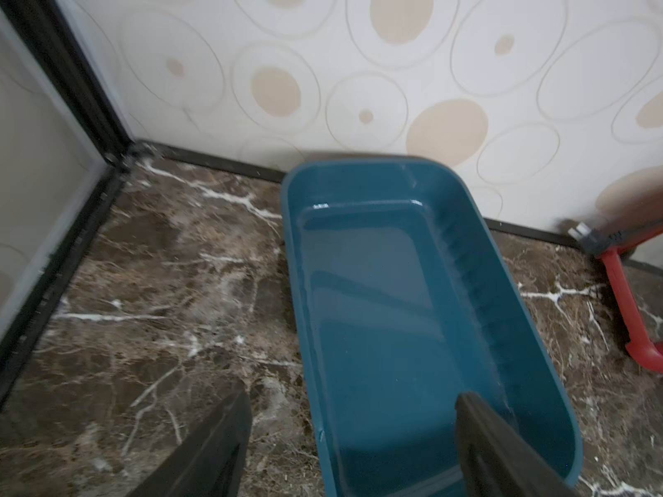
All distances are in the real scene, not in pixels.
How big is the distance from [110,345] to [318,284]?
0.682ft

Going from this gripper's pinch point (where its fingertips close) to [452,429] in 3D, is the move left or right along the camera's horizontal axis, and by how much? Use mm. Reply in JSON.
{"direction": "right", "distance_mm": 125}

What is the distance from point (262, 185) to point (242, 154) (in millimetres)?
64

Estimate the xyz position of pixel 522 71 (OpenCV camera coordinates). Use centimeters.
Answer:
(21.0, -18.2, 28.8)

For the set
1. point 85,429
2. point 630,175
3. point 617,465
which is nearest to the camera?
point 85,429

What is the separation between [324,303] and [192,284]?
14.7 cm

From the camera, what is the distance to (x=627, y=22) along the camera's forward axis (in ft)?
0.80

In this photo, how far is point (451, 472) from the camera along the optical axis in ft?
0.90

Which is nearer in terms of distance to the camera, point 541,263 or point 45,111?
point 45,111

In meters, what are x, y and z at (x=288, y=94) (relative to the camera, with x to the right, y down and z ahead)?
(-0.050, -0.173, 0.338)

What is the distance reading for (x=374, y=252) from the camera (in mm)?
372

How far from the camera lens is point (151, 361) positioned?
280 millimetres

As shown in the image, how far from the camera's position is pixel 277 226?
0.37 meters

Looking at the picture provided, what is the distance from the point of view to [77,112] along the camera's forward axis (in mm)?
347

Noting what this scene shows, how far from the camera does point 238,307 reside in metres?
0.32

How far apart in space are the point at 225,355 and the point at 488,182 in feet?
1.40

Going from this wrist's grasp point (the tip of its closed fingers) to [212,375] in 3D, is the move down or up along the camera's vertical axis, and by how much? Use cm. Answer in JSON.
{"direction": "down", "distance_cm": 6.6}

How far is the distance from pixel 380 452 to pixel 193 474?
26.1cm

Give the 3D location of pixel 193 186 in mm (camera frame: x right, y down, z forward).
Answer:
(-174, -74, 371)

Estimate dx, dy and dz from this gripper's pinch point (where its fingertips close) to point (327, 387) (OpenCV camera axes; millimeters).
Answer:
(-10, 85, 195)

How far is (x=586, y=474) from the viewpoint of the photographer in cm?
30.0

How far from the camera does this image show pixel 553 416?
0.27 m

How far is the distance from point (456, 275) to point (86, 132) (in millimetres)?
509

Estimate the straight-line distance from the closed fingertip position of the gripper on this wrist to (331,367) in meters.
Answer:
0.22

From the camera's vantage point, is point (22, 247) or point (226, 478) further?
point (22, 247)

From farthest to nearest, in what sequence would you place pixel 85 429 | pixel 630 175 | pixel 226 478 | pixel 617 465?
pixel 630 175
pixel 617 465
pixel 85 429
pixel 226 478

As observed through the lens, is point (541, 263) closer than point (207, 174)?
No
